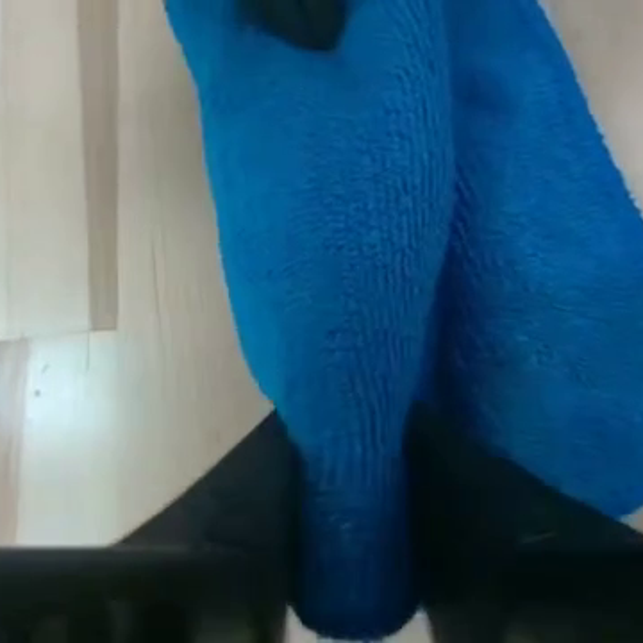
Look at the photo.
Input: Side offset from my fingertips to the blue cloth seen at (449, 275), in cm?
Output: 1.9cm right
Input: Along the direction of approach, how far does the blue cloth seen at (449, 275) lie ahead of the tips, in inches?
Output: 0.3in
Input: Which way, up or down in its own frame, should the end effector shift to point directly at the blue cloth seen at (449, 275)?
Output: up
